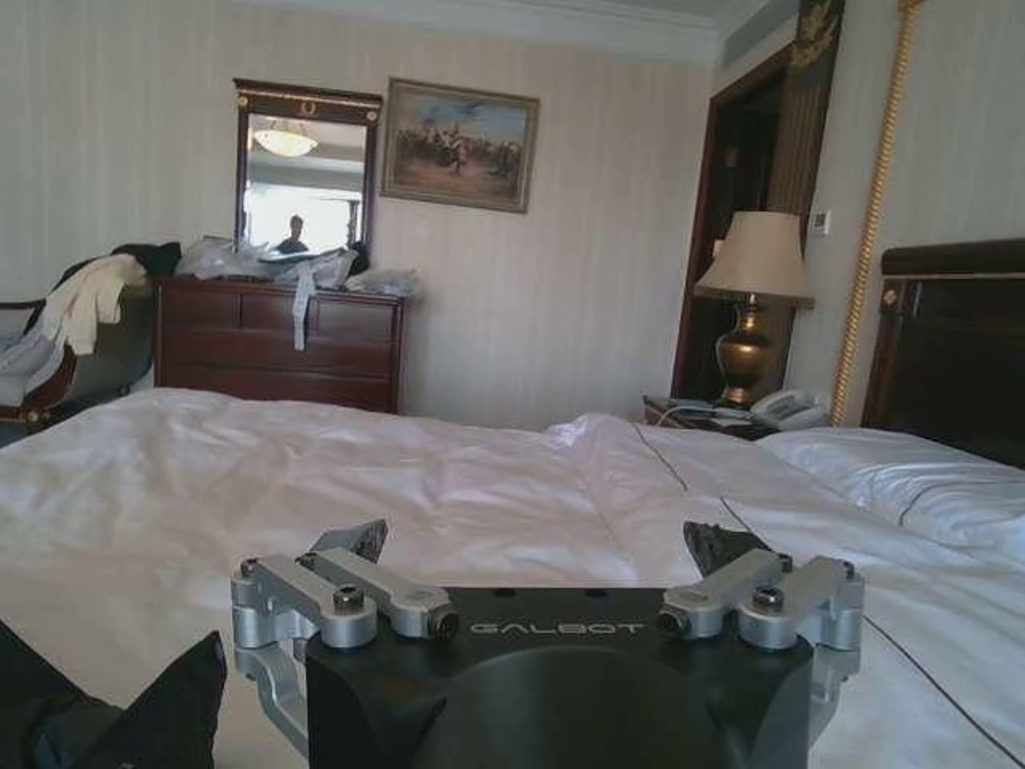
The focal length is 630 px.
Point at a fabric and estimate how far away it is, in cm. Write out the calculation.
Position in the image: (84, 303)
Opposite edges: (55, 342), (128, 255)
Span in pixels = √((128 - 55)² + (342 - 255)²) = 114 px
Real span ≈ 48.3 cm
Distance from the camera = focal length · real span / span in pixels = 630 · 48.3 / 114 = 266.9 cm
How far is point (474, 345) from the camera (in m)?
3.64
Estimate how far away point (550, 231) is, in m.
3.58
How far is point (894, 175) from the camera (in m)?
1.99
